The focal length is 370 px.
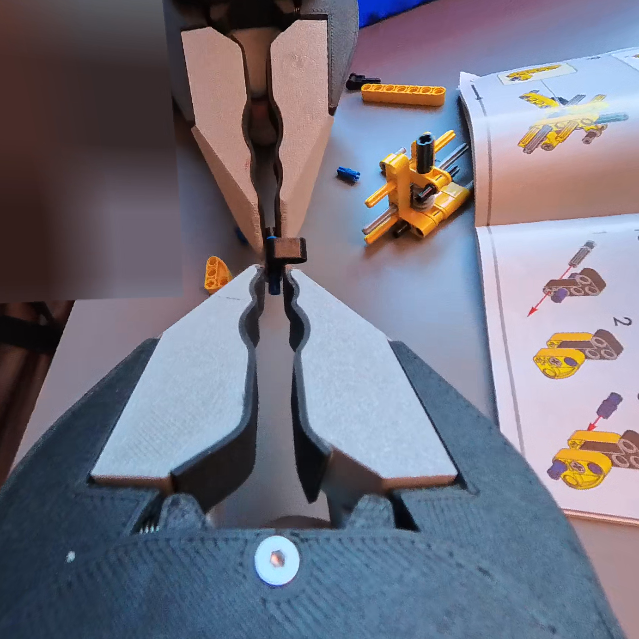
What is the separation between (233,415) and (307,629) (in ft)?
0.122

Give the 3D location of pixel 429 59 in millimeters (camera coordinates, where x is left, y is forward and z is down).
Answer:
(-74, 262, -181)

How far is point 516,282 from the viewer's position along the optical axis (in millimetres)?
170

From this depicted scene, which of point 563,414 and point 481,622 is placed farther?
point 563,414

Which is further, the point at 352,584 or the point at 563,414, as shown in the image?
the point at 563,414

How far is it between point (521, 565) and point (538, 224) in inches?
6.40

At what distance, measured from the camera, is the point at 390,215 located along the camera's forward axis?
0.192 meters

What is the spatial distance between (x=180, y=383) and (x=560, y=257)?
6.49 inches

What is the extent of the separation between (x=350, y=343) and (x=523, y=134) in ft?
0.486

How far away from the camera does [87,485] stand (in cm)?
5.9

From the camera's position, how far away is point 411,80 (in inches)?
10.06

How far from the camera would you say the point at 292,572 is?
51mm

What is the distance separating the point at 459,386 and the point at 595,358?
0.048 meters

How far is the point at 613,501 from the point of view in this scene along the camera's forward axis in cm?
13.3

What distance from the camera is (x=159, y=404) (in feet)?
0.245

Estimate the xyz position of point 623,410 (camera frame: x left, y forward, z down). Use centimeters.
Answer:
(-10.3, 14.3, 3.1)

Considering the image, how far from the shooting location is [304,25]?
0.507 feet

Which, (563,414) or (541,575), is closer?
(541,575)

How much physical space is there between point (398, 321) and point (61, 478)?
14.5 cm

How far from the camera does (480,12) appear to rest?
0.893 feet

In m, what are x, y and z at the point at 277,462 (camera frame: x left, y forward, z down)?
(0.019, 0.159, 0.060)
